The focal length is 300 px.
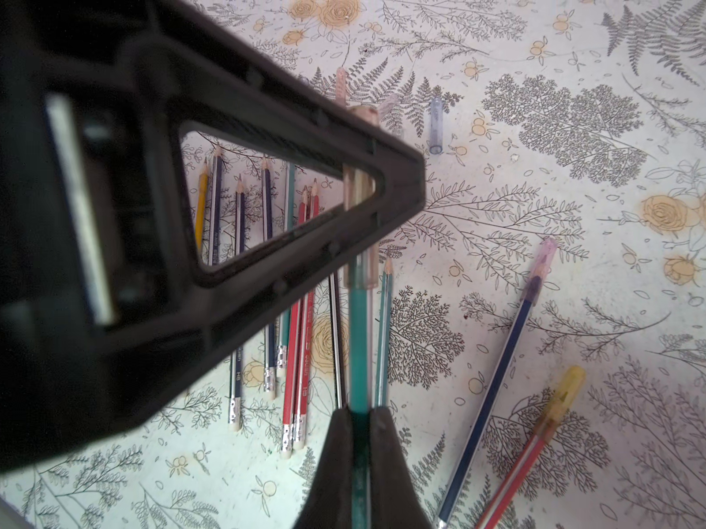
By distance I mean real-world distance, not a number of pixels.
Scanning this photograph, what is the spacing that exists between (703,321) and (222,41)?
0.291 m

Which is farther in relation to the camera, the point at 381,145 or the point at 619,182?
the point at 619,182

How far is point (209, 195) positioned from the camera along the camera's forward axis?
262 millimetres

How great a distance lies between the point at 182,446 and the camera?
20.4 centimetres

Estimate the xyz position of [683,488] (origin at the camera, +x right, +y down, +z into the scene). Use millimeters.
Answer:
(183, 115, 161)

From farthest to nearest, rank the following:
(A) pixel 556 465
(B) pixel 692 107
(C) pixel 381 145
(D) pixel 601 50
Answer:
(D) pixel 601 50, (B) pixel 692 107, (A) pixel 556 465, (C) pixel 381 145

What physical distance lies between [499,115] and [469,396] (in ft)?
0.695

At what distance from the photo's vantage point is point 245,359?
21.6cm

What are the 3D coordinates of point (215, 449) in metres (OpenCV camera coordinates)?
(-0.091, 0.114, 0.201)

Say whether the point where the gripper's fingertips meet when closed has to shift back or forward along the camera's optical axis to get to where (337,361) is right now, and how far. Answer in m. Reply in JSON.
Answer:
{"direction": "forward", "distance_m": 0.104}

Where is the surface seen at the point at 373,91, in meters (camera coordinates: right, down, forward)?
(0.019, -0.149, 0.273)

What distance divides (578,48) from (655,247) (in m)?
0.179

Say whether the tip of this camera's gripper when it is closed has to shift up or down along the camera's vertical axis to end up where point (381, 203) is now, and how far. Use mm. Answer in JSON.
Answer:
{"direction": "up", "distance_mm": 65}

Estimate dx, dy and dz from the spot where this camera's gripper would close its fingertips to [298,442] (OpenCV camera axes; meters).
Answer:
(-0.037, 0.056, 0.095)

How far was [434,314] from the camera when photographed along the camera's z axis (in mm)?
207

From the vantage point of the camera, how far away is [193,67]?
57 mm

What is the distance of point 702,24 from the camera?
0.248 metres

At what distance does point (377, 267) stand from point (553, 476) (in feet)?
0.577

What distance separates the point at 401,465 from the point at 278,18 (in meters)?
0.395

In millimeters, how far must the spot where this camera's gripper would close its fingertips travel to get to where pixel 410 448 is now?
111

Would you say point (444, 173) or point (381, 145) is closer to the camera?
point (381, 145)

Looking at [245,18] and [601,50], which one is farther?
[245,18]

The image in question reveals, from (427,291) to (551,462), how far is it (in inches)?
4.59

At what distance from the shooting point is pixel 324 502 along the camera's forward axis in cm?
6.2

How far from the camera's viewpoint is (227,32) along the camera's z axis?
0.201 feet

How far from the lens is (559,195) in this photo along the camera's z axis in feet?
0.725

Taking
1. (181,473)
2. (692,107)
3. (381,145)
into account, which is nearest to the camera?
(381,145)
